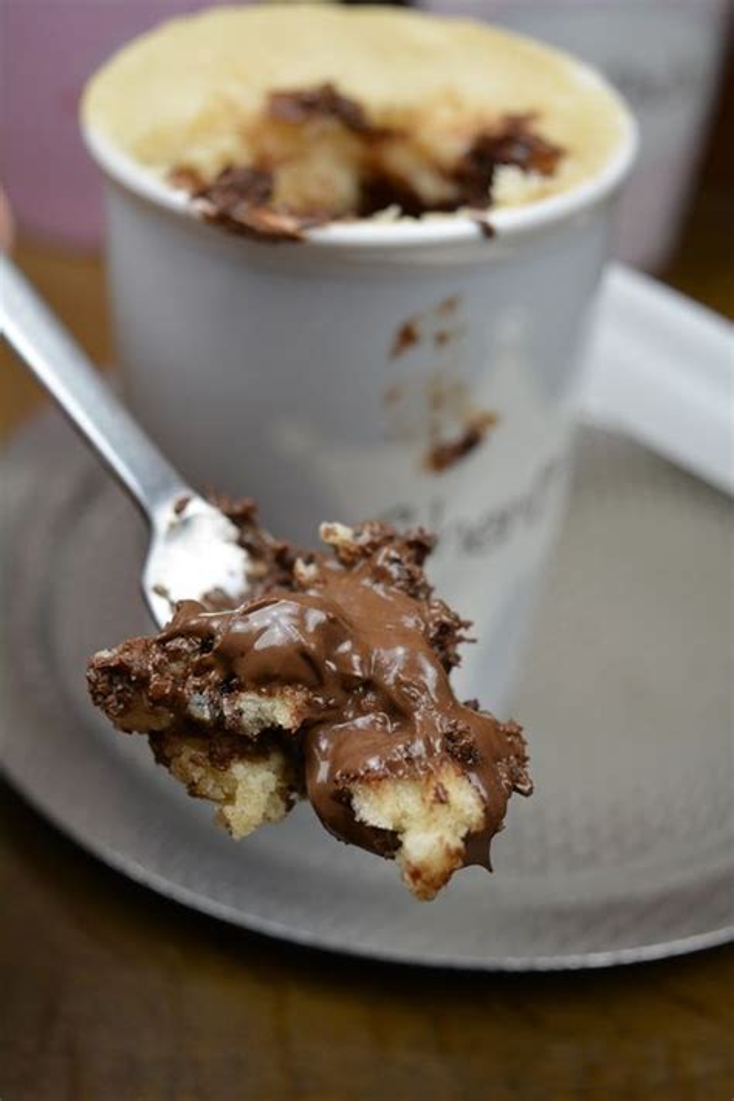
As the crow flies, the mug rim at (401, 228) to the point at (694, 414) is 0.15 m.
The image puts the mug rim at a depth of 0.31 m.
Between the point at (189, 669) and the point at (694, 414), the greater distance from the camera belongs to the point at (694, 414).
From the point at (400, 490) to the point at (189, 669) it is 0.08 m.
The depth at the point at (400, 490) is 0.34 m.
The distance from the camera to the point at (439, 412) is 0.33 m.
